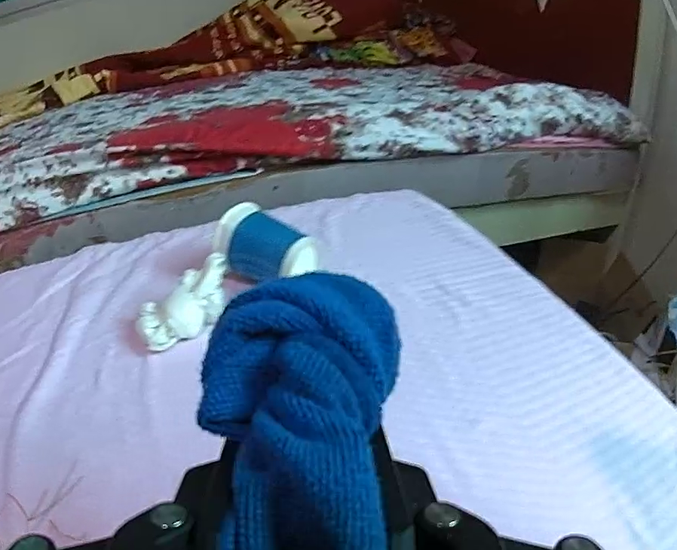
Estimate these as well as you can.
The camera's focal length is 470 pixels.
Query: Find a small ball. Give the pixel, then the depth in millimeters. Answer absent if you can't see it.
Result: absent
